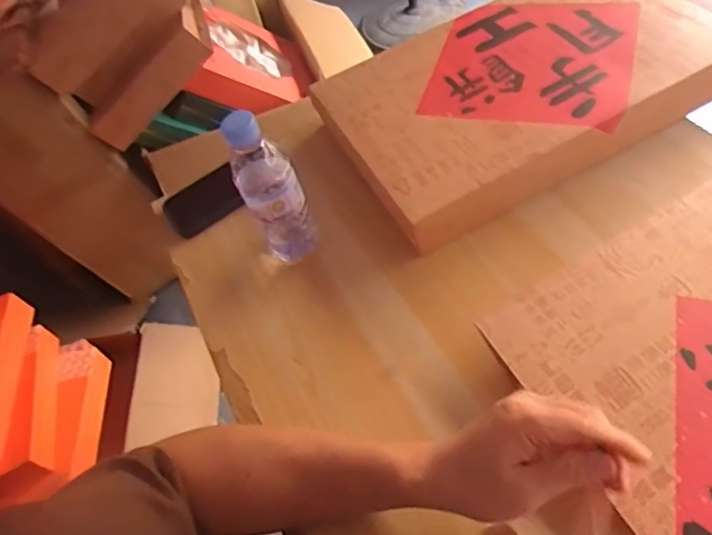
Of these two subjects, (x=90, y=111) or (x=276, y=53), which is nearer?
(x=90, y=111)

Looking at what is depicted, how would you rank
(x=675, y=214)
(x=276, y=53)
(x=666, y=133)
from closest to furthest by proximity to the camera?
(x=675, y=214) < (x=666, y=133) < (x=276, y=53)

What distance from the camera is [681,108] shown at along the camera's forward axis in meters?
0.621

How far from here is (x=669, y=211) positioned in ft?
1.765

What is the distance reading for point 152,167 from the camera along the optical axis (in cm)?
133.0

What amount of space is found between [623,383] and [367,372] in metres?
0.225

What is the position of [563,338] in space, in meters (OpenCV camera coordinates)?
(0.182, 0.062, 0.489)

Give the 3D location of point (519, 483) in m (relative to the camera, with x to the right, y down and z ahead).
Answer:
(0.107, 0.141, 0.368)

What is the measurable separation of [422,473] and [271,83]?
1.202 m

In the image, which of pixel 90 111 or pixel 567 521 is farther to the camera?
pixel 90 111

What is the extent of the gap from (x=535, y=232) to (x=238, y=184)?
0.303m

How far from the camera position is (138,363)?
139.7 centimetres

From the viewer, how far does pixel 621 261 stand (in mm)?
518

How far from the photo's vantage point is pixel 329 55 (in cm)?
162.0

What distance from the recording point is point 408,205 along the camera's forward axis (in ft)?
1.876

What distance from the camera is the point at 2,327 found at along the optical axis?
47.47 inches

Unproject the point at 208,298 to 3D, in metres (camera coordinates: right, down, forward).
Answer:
(-0.161, 0.034, 0.635)

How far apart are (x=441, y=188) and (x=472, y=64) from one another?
209mm

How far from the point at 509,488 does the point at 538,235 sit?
0.269m

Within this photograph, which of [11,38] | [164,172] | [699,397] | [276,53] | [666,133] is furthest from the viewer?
[276,53]

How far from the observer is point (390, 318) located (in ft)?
1.852

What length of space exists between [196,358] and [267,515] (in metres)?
1.059
